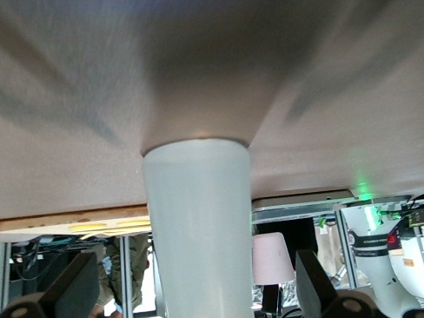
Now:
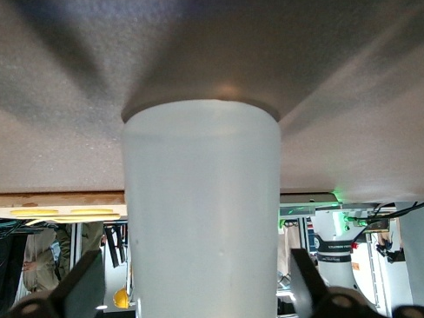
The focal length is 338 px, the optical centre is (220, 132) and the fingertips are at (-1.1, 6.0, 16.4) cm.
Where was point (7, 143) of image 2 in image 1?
[68, 177]
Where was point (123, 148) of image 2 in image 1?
[144, 175]
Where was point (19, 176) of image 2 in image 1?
[75, 198]
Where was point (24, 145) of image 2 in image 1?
[79, 176]
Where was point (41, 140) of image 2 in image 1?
[90, 172]
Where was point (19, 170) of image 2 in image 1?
[75, 194]
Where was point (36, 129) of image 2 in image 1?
[87, 166]
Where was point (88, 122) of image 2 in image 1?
[119, 159]
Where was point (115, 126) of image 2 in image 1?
[138, 160]
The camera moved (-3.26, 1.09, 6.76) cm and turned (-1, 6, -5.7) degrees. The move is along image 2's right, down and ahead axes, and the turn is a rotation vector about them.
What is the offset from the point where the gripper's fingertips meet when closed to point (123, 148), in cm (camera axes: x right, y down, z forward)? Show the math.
Match in image 1: (144, 175)
Lens distortion: small
With the camera's turn undone = (144, 175) rotated by (1, -6, 5.7) degrees = (102, 160)
Shift in x = 102 - 123 = -21 px
Pixels from centre = 102 - 220 = -118 px
Depth = (focal length * move right - pixels from centre * move ahead) / shift = (338 * (-3.26) - (-118) * 6.76) / (-21) = (-1101.88 - (-797.68)) / (-21) = -304.2 / (-21) = 14.5 cm
Right of the camera = (x - centre x) * depth / focal length = (123 - 220) * 14.5 / 338 = -4.2 cm
Down from the camera = (y - centre y) * depth / focal length = (148 - 132) * 14.5 / 338 = 0.7 cm
From the fingertips = (right, down, depth) - fingertips = (-4.2, 0.7, 14.5) - (-1.1, 6.0, 16.4) = (-3.1, -5.3, -1.9) cm
Between the fingers? no
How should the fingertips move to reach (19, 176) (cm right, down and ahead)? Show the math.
Match in image 1: (75, 198)
Lens distortion: small
With the camera's turn undone = (75, 198) rotated by (1, -6, 5.7) degrees = (26, 178)
Shift in x = 26 - 19 = 7 px, too small to triangulate
Estimated depth ~ 28.5 cm
Right of the camera ~ -17.1 cm
Down from the camera ~ 3.8 cm
From the fingertips = (right, down, depth) - fingertips = (-17.1, 3.8, 28.5) - (-1.1, 6.0, 16.4) = (-16.0, -2.2, 12.1) cm
Between the fingers? no
